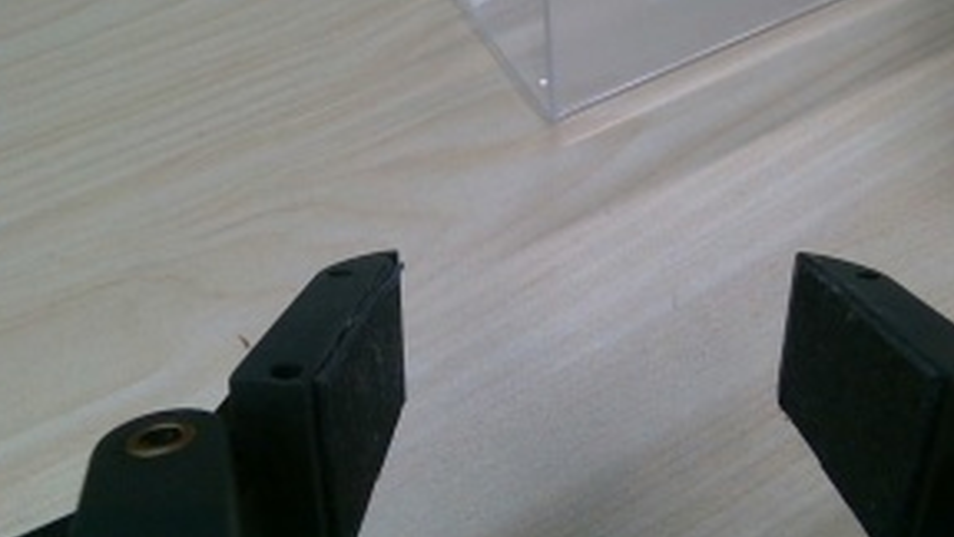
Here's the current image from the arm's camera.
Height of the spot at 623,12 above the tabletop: 0.028 meters.
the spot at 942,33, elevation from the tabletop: 0.000 meters.
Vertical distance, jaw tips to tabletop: 0.041 meters.
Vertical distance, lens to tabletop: 0.140 meters.
